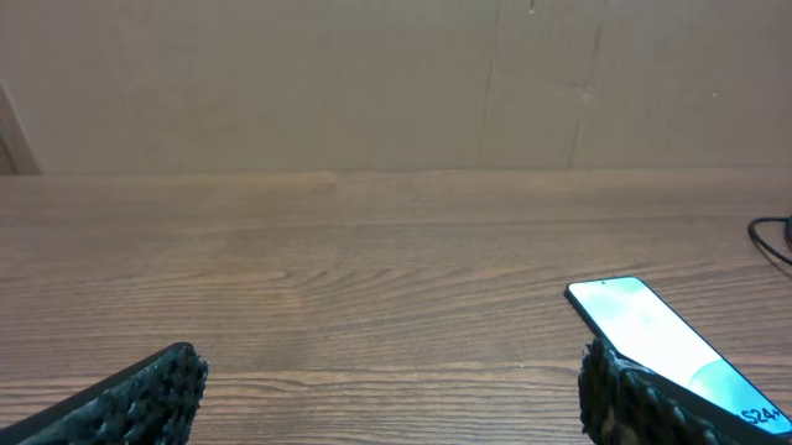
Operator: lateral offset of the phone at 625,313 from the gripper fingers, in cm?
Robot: 19.3 centimeters to the right
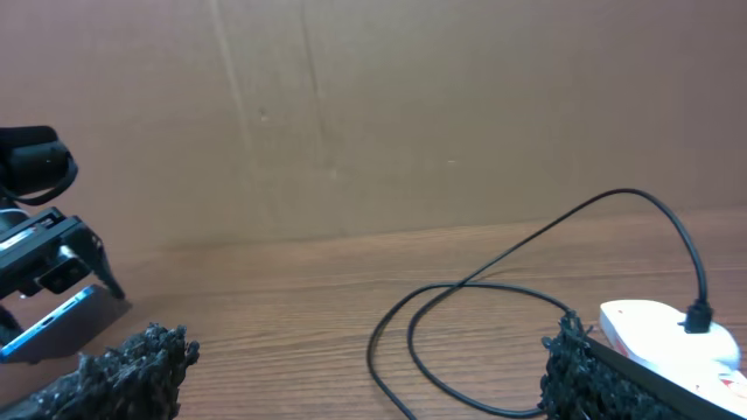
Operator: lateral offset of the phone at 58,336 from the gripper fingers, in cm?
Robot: 26.2 centimeters to the left
